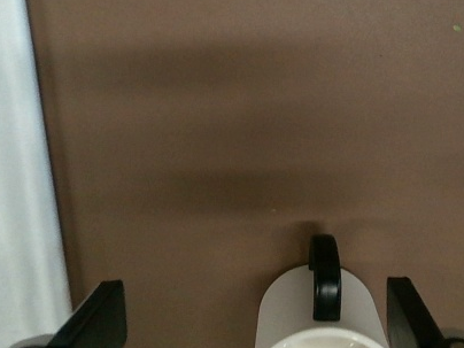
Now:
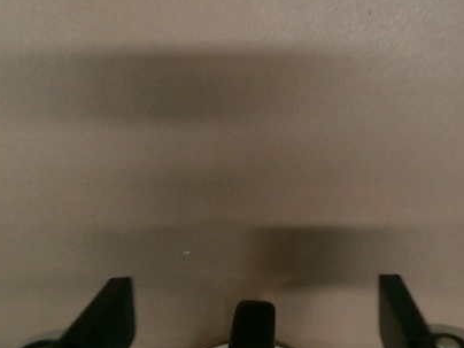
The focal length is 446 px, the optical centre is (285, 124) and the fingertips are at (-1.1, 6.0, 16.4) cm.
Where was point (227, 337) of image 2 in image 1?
[305, 260]
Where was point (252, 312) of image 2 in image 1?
[324, 238]
